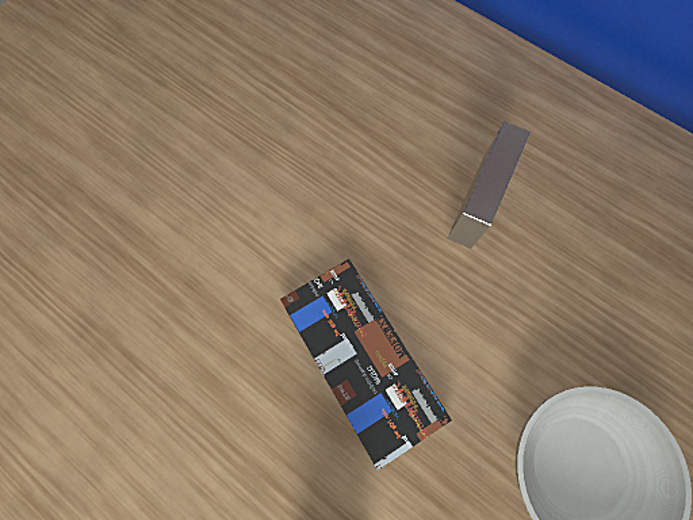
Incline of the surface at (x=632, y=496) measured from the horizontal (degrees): 42 deg
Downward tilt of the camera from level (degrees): 73 deg
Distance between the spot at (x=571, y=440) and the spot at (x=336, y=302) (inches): 11 in
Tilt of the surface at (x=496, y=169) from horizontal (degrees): 0 deg
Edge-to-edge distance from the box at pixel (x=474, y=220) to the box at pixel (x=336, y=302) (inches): 4 in
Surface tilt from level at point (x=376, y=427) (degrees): 0 deg
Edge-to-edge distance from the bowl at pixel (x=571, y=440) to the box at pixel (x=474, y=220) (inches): 7 in
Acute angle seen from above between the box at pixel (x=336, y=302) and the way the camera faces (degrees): 28 deg
